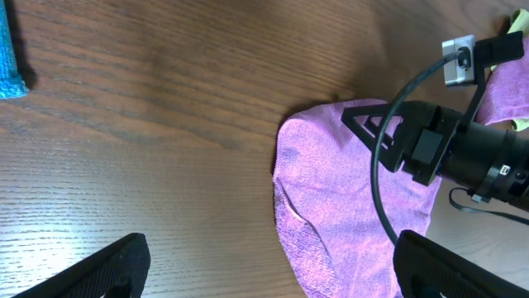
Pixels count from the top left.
does the blue towel at 13,89 fall within 30cm of gripper tips
Yes or no?
Answer: yes
